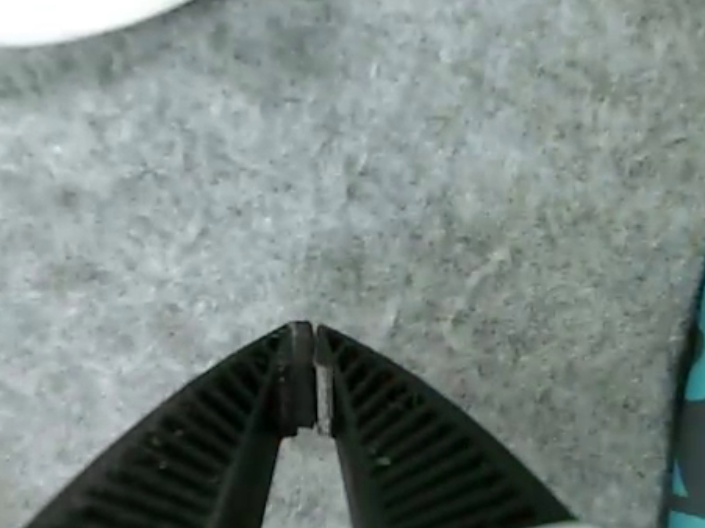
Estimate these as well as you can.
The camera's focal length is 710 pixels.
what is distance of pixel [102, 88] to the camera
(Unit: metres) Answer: Approx. 0.130 metres.
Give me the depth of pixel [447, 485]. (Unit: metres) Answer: Approx. 0.090 metres.
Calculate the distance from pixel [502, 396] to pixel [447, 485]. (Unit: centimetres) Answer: Approx. 5.9 centimetres.
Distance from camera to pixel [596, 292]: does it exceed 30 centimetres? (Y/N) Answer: N.
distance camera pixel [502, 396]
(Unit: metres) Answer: Approx. 0.145 metres.
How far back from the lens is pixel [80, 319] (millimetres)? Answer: Approx. 139 millimetres.
